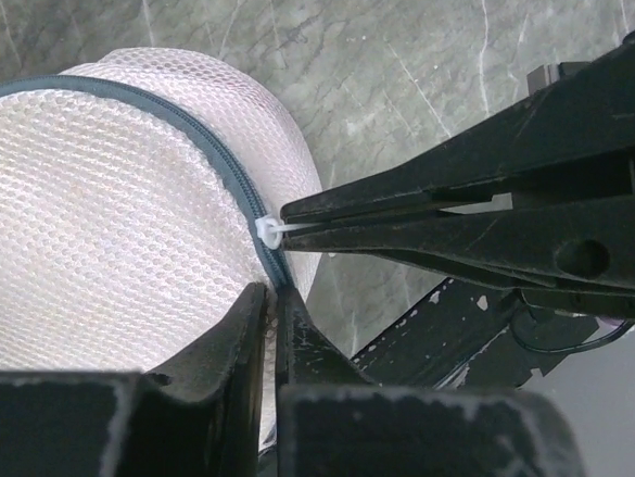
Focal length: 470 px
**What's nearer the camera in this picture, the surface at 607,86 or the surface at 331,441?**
the surface at 331,441

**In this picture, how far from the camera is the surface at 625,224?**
9.1 cm

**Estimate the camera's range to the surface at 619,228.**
9.2 cm

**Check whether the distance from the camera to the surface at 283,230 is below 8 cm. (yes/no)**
no

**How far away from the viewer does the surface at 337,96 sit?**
30.9 cm

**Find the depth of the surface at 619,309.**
12.5 cm

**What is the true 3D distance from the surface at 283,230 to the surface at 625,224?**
8.3 cm

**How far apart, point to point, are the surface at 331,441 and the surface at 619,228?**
8.4 cm

